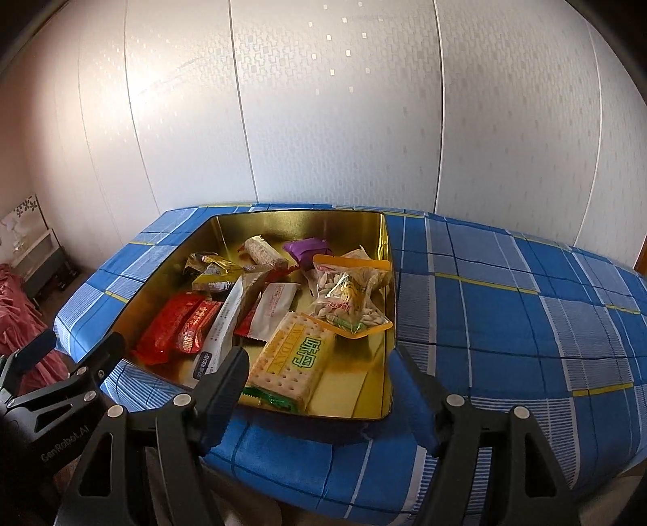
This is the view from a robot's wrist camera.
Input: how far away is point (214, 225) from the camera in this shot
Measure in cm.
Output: Depth: 38.8 cm.
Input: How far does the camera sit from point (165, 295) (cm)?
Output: It's roughly 29.1 cm from the lens.
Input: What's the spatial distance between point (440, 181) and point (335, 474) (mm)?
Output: I get 481 mm.
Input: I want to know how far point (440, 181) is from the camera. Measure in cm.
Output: It's about 40.9 cm away.
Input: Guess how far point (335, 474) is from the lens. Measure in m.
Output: I'd say 0.134 m.
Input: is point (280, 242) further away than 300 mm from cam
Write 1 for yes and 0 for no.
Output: 1
